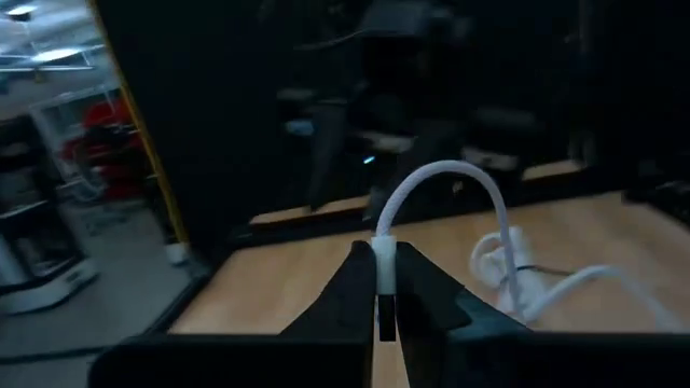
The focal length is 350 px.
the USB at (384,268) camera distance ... 0.09 m
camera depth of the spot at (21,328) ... 2.39 m
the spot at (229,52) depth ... 1.21 m
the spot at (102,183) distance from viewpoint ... 3.73 m
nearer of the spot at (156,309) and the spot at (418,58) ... the spot at (418,58)
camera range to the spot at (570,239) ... 0.49 m
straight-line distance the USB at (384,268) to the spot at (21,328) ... 3.34 m
